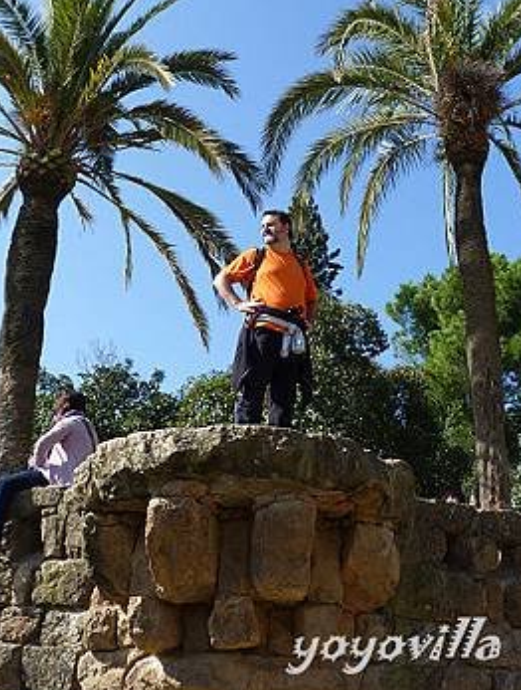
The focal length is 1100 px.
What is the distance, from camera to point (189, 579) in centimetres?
576

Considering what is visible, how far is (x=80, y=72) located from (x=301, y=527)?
776 centimetres

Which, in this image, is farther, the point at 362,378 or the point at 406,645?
the point at 362,378

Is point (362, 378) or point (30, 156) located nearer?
point (30, 156)

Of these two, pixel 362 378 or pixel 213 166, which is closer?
pixel 213 166

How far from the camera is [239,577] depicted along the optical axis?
19.0 feet

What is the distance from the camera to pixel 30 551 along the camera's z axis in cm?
705

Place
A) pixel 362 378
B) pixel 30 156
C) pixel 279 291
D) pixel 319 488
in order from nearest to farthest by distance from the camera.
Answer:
pixel 319 488
pixel 279 291
pixel 30 156
pixel 362 378

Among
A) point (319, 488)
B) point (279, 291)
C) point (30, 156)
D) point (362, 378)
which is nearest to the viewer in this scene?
point (319, 488)

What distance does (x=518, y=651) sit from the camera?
277 inches

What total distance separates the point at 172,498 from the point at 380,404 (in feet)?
52.5

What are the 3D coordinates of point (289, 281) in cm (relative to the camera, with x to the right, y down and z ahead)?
(18, -39, 678)

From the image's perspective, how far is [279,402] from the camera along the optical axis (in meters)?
6.79

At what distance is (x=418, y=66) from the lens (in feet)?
41.1

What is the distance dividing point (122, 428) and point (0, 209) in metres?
12.6

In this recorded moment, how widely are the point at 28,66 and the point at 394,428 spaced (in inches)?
467

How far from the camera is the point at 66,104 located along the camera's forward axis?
11.9 m

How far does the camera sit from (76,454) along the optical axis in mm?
7364

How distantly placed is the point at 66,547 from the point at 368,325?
15893mm

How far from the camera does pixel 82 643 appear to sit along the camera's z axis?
254 inches

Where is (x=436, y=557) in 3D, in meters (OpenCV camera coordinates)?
(1.05, 1.26, 6.67)

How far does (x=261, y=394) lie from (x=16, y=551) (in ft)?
6.08

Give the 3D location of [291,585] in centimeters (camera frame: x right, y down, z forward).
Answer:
(16, 121, 569)
